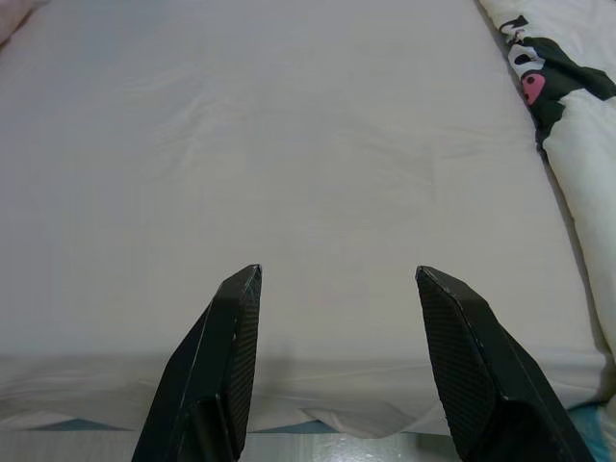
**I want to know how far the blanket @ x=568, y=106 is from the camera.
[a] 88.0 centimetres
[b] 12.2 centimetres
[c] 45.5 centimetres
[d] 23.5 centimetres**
[c]

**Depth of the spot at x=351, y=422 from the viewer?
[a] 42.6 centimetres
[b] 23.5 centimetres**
[a]

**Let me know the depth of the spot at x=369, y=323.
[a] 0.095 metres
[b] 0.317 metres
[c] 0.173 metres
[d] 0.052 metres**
[b]

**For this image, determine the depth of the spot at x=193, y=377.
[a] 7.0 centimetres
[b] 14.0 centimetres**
[a]

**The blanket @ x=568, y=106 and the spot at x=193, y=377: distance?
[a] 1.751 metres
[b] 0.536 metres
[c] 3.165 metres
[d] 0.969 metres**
[b]

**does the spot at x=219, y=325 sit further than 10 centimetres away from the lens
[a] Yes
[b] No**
[b]

